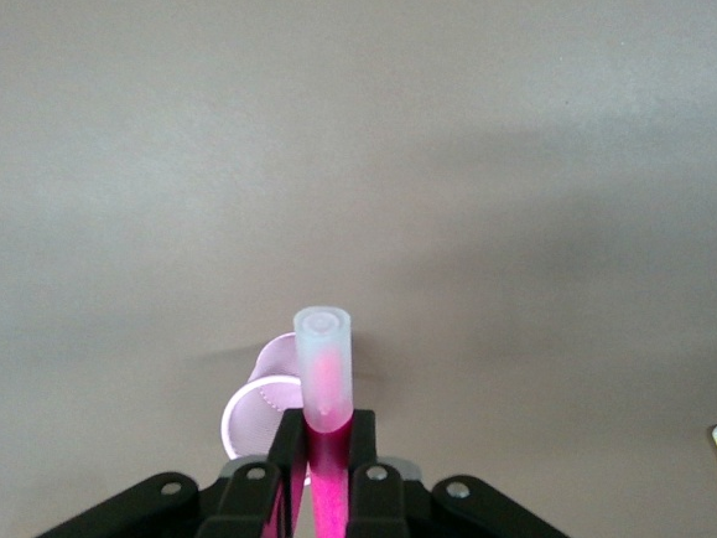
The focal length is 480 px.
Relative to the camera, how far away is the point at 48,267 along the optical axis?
16.55 inches

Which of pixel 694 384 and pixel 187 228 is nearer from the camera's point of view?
pixel 187 228

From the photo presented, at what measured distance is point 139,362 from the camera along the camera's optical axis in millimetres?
439

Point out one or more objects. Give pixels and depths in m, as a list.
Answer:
- pink marker (325, 382): 0.137 m

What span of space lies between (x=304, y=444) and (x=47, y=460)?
445 mm

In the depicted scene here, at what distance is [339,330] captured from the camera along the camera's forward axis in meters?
0.132

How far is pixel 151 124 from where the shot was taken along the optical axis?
15.43 inches

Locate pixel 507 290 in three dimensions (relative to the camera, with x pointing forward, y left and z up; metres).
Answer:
(0.419, -0.130, -0.019)

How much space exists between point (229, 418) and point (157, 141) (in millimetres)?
230

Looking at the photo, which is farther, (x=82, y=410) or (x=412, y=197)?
(x=82, y=410)

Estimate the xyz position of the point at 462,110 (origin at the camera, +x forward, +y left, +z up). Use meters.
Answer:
(0.386, -0.084, 0.127)

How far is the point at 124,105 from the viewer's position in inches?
15.31

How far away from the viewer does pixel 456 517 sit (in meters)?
0.102

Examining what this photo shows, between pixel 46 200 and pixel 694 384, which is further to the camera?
pixel 694 384

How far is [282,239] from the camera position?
412 mm

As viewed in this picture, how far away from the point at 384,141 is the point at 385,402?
233mm

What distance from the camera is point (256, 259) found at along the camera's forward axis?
1.366 feet

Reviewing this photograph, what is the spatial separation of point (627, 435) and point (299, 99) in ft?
1.398
